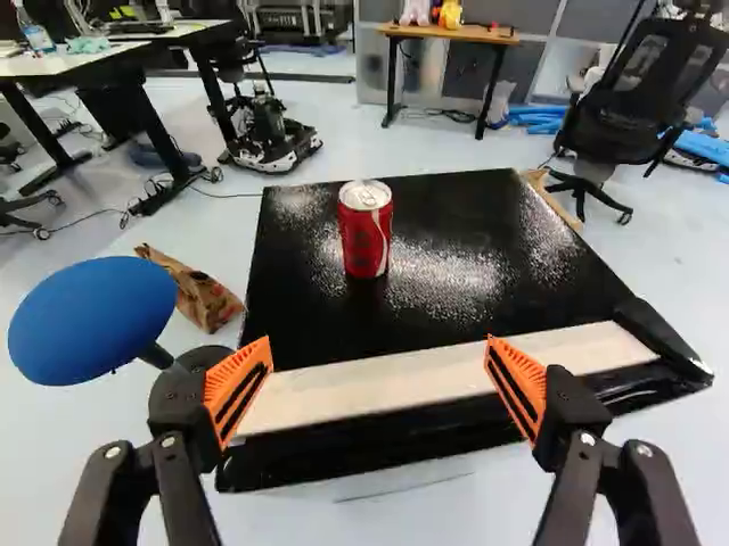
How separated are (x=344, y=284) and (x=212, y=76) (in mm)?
2203

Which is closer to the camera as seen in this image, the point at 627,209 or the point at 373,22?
the point at 627,209

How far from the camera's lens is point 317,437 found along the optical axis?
23.5 centimetres

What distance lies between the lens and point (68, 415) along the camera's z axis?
3.102ft

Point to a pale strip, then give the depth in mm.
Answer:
(398, 381), 259 mm

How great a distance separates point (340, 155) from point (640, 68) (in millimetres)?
1821

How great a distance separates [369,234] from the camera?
0.964ft

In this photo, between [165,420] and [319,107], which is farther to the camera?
[319,107]

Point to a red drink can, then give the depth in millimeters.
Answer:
(365, 228), 287 millimeters

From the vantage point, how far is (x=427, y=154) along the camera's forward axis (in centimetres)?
224.2

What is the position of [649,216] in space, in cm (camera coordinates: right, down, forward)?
(181.6, -45.6, 177.4)

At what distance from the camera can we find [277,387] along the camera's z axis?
0.25 meters

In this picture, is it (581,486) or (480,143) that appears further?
(480,143)

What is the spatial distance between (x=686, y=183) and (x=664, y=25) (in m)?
1.69

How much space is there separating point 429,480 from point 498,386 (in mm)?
896

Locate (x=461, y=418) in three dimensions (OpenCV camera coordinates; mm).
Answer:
(77, 121, 247)

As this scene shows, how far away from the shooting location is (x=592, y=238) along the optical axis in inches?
63.88

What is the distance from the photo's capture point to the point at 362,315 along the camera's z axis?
12.14 inches

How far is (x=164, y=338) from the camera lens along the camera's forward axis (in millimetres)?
1152
